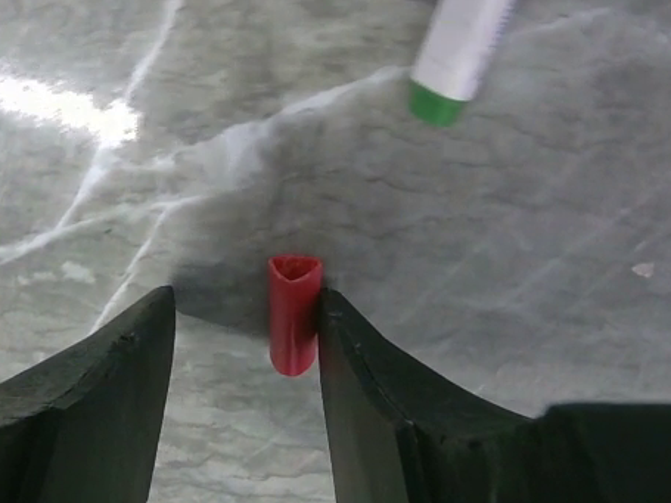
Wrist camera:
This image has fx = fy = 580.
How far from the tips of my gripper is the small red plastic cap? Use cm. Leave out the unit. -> 1.6
